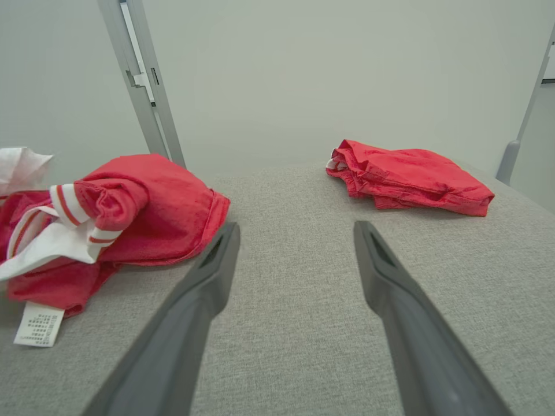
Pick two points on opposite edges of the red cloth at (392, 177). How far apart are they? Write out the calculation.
Actual size ≈ 19.8 cm
Opposite edges: (326, 169), (490, 190)
Size in the image = √((490 - 326)² + (190 - 169)²) = 165 px
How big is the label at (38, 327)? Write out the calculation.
Actual size ≈ 2.9 cm
Opposite edges: (33, 345), (46, 305)
Size in the image = √((46 - 33)² + (345 - 305)²) = 42 px
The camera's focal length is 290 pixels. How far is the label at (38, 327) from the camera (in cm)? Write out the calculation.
Distance = focal length · actual size / size in the image = 290 · 2.9 / 42 = 20.0 cm
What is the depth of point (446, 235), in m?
0.285
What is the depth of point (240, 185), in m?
0.401
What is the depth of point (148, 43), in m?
0.601
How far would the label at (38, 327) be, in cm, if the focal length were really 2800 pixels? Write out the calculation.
Distance = focal length · actual size / size in the image = 2800 · 2.9 / 42 = 193.3 cm
